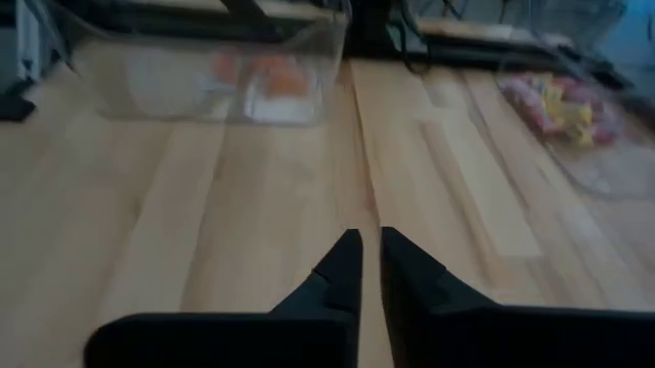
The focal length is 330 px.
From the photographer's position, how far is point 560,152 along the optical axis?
364 millimetres

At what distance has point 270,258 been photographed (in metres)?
0.237

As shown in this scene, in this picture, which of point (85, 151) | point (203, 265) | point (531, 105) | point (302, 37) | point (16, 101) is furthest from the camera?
point (302, 37)

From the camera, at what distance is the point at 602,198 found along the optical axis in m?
0.323

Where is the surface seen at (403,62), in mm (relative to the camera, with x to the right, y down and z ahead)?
(102, -171, 461)

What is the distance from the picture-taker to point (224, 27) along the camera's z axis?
435 mm

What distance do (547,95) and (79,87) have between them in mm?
541

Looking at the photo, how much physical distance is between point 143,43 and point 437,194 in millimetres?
401

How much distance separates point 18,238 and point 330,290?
26.3cm

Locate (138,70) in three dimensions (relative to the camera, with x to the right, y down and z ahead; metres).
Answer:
(-0.219, -0.132, 0.376)

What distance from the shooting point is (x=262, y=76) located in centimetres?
39.6

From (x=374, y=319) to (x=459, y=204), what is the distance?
0.444 feet

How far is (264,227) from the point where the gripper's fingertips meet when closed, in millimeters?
157

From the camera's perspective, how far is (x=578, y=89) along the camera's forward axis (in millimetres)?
454

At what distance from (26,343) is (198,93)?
258 millimetres

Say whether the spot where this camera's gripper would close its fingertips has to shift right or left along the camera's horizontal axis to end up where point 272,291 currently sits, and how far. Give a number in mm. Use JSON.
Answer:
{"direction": "left", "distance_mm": 49}

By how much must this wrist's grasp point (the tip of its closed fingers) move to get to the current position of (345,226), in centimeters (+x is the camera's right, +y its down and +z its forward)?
(0.1, 1.4, 15.4)

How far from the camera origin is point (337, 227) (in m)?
0.262

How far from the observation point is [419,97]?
40.8cm

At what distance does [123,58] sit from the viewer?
38.9 cm

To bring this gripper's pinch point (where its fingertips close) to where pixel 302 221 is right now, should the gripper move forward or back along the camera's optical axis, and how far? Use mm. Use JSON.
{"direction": "forward", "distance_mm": 153}

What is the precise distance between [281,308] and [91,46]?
1.568 ft

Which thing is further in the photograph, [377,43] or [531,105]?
[377,43]

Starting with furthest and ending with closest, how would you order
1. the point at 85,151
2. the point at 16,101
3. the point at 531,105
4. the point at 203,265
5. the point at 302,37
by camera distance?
the point at 302,37 → the point at 531,105 → the point at 16,101 → the point at 85,151 → the point at 203,265

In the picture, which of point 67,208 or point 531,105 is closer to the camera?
point 67,208

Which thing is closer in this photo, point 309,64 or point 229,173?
point 229,173

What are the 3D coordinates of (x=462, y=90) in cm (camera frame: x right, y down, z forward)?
(17.2, -12.5, 43.3)
